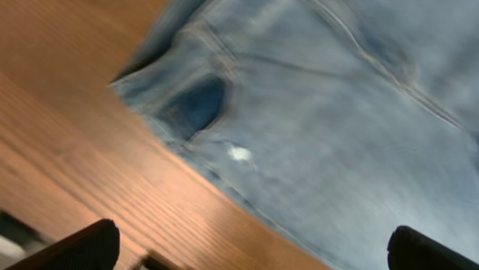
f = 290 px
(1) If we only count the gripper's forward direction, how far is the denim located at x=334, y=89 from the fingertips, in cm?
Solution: about 21.5 centimetres
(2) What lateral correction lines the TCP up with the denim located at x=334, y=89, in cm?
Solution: 8.2 centimetres to the right
